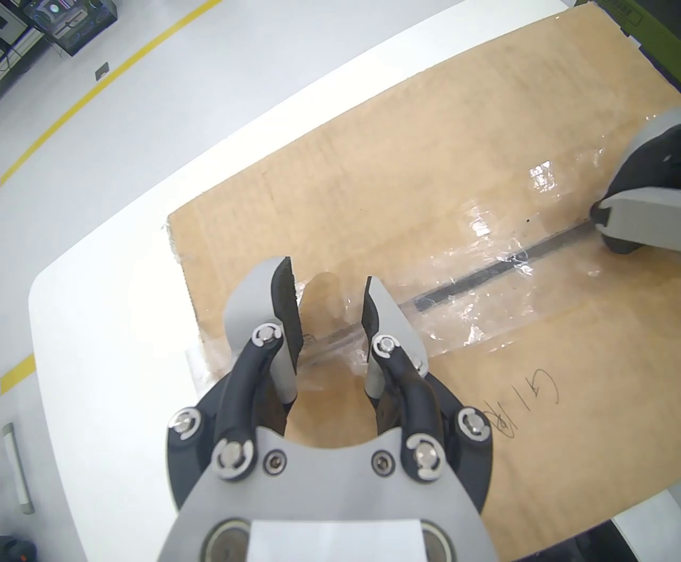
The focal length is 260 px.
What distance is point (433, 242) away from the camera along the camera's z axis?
0.407ft

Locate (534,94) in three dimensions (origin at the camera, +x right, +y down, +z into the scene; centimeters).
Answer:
(10.8, -10.1, 12.5)

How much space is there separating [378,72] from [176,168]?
120.3cm

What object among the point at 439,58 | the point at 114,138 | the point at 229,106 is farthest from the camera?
the point at 114,138

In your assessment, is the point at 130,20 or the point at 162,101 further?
the point at 130,20

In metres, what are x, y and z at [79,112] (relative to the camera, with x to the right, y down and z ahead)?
(-1.602, -1.087, 1.448)

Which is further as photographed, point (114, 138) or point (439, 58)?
point (114, 138)

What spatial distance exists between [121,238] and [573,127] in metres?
0.53

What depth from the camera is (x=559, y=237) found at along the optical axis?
0.11m

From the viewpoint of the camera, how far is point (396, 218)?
0.13m

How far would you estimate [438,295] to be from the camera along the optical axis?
4.63 inches

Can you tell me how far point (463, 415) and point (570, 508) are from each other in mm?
85

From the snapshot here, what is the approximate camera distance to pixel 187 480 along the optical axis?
6.0cm

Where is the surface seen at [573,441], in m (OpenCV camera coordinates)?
(0.100, 0.065, 0.096)

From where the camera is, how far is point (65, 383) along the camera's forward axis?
14.66 inches

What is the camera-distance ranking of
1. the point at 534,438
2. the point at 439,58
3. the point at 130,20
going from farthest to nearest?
1. the point at 130,20
2. the point at 439,58
3. the point at 534,438

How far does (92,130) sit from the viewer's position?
1383mm

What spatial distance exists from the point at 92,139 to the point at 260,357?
207.2cm

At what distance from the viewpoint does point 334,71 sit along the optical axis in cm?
35.4

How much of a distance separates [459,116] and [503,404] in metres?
0.14

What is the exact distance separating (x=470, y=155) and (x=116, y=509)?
1.872ft

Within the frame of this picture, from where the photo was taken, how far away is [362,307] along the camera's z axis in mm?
126

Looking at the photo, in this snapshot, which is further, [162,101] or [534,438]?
[162,101]
